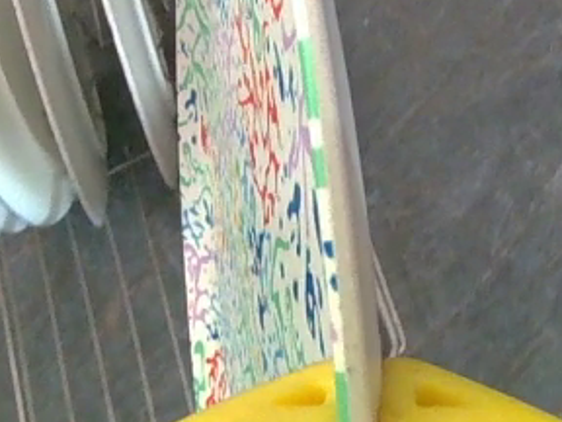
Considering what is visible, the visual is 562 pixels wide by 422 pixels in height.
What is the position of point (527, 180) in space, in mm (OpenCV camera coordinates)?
(151, -18, 456)

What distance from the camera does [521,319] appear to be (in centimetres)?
44.8

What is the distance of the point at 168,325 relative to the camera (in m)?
0.557

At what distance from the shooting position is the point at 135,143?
0.594 m

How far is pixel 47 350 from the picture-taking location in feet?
1.972

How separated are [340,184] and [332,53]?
0.013 meters

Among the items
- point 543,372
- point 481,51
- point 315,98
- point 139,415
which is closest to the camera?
point 315,98

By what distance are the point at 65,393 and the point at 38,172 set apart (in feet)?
0.623

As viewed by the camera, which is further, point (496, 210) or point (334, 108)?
point (496, 210)

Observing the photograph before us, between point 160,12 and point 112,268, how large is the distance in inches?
7.76

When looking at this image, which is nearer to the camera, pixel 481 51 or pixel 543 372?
pixel 543 372

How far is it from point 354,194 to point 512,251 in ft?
1.319

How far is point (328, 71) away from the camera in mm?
74

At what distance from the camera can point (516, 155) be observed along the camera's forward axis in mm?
462

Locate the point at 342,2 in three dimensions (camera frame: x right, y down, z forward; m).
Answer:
(0.044, -0.149, 0.534)

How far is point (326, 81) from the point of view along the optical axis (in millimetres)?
74

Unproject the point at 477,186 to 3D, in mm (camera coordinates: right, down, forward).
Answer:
(123, -15, 471)

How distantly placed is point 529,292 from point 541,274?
0.012m

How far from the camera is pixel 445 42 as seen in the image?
19.43 inches

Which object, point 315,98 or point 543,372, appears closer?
point 315,98

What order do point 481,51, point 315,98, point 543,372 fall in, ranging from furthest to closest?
point 481,51
point 543,372
point 315,98

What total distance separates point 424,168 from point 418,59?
7.5 cm

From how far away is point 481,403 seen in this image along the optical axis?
0.260 feet
